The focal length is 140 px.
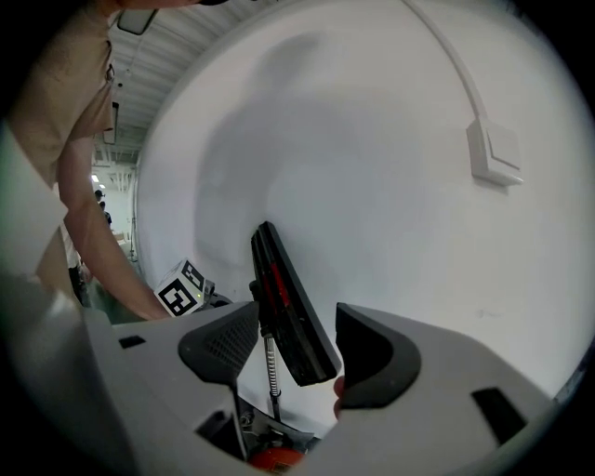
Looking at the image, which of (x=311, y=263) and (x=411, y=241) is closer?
(x=411, y=241)

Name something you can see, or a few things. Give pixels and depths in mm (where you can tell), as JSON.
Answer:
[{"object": "floor nozzle", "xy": [283, 307], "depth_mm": 163}, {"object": "wand", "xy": [271, 372]}]

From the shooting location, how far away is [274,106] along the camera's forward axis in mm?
256

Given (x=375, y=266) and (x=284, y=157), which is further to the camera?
(x=284, y=157)

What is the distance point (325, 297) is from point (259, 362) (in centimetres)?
37.9

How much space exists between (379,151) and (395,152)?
0.083ft

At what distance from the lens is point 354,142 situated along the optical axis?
201mm

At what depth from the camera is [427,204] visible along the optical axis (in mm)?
164

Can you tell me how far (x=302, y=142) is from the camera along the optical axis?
24.0 cm

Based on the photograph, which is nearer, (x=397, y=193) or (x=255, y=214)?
(x=397, y=193)

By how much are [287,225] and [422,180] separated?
24.3 cm

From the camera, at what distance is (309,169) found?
9.47 inches

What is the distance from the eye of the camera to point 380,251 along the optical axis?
0.203 metres

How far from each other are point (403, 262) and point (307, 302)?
160 millimetres

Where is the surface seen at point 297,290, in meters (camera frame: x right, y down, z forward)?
(-0.002, 0.069, 0.169)

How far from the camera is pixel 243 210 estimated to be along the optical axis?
32.2 centimetres

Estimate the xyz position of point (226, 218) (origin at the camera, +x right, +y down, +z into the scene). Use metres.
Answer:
(-0.193, -0.047, 0.353)

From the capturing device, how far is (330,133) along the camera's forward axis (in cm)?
21.5
